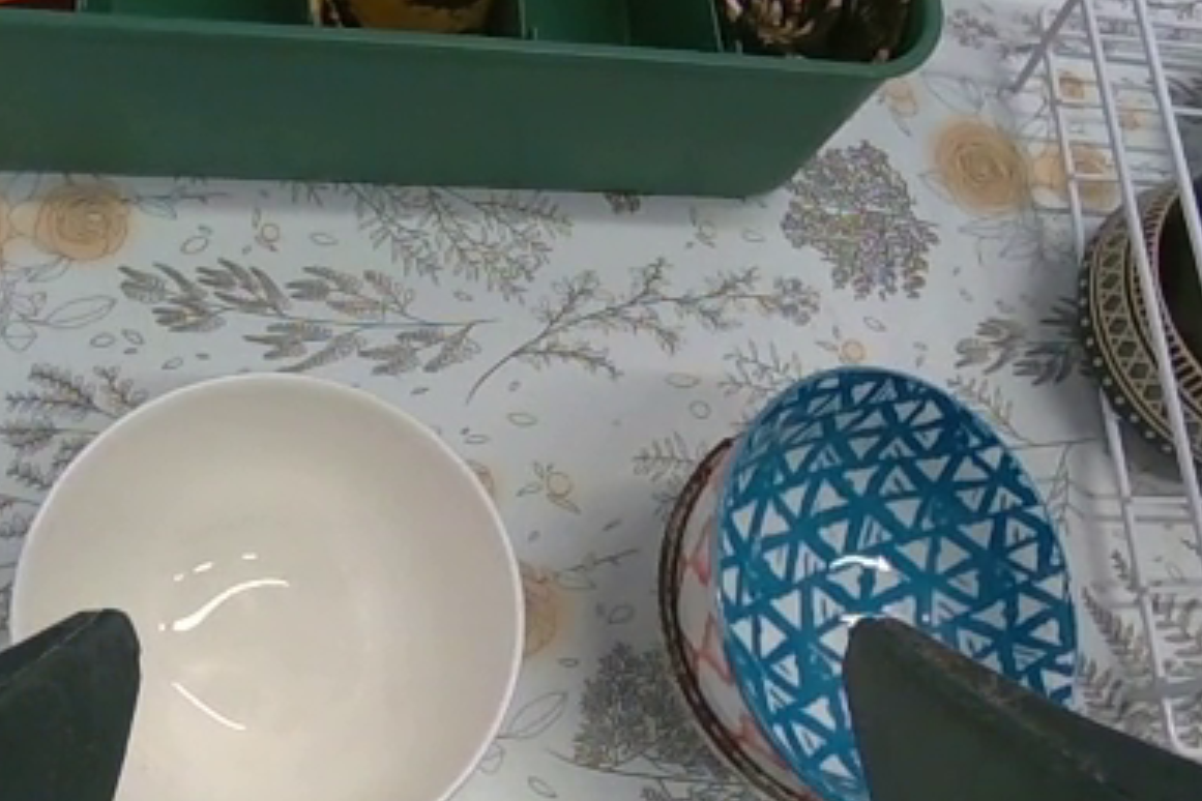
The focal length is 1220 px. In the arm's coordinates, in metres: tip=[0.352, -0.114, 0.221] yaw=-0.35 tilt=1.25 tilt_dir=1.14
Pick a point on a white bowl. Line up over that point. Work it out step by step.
White bowl: pixel (271, 619)
Going straight down, the gripper lands at: (344, 798)
Offset right in the image ≈ -0.018 m
Offset up in the image ≈ 0.052 m
Image right, in the arm's axes = (cos(yaw), sin(yaw)) = (cos(-0.35), sin(-0.35)) = (0.939, -0.343)
Image up, in the arm's axes = (-sin(yaw), cos(yaw)) = (0.343, 0.939)
Move = offset right × image right + offset up × image up = -0.018 × (0.939, -0.343) + 0.052 × (0.343, 0.939) = (0.001, 0.055) m
Target = tip + move = (0.352, -0.114) + (0.001, 0.055) = (0.353, -0.059) m
Length of the move = √(0.001² + 0.055²) = 0.055 m
Lined up before moving (within 0.02 m)? 0.055 ≥ 0.02, so no
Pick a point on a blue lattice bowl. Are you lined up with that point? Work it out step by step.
Blue lattice bowl: pixel (892, 588)
Going straight down, the gripper lands at: (344, 798)
Offset right in the image ≈ 0.155 m
Offset up in the image ≈ 0.064 m
Image right, in the arm's axes = (cos(yaw), sin(yaw)) = (cos(-0.35), sin(-0.35)) = (0.939, -0.343)
Image up, in the arm's axes = (-sin(yaw), cos(yaw)) = (0.343, 0.939)
Move = offset right × image right + offset up × image up = 0.155 × (0.939, -0.343) + 0.064 × (0.343, 0.939) = (0.167, 0.007) m
Target = tip + move = (0.352, -0.114) + (0.167, 0.007) = (0.519, -0.107) m
Length of the move = √(0.167² + 0.007²) = 0.167 m
Lined up (within 0.02 m)? 0.167 ≥ 0.02, so no
